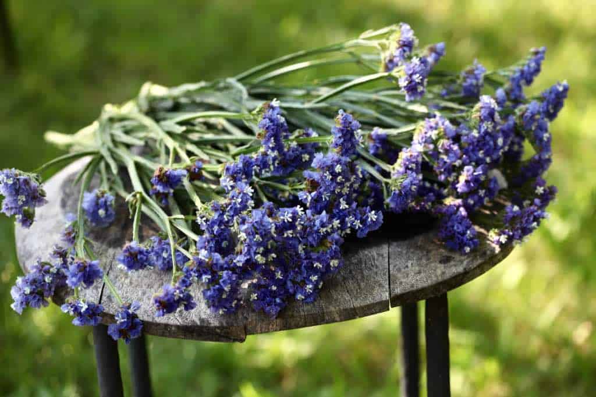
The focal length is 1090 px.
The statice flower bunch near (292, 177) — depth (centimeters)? 80.9 centimeters
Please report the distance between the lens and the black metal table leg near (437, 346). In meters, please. 0.867 meters
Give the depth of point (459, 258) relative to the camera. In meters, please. 0.820 meters
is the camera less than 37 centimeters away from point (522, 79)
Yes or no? no
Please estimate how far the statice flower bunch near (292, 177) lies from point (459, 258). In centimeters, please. 14.0 centimeters
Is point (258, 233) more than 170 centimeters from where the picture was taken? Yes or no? no
